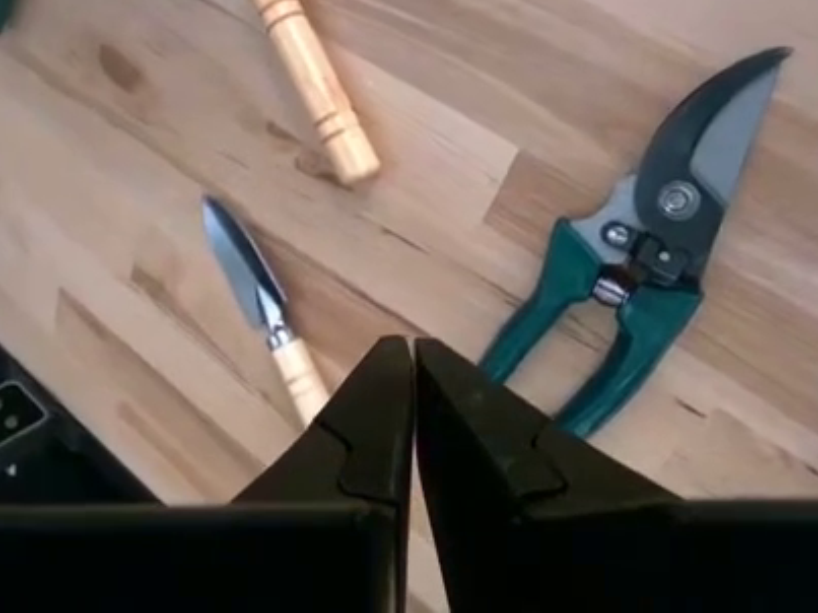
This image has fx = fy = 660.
- If the shear at [626, 256] were slid left in the camera's view with the gripper held still, would the two get closer?
[a] yes
[b] no
- a
- Which way should the gripper move sideways to back away from the shear at [626, 256], left or right, from the camera's view?
[a] left
[b] right
- a
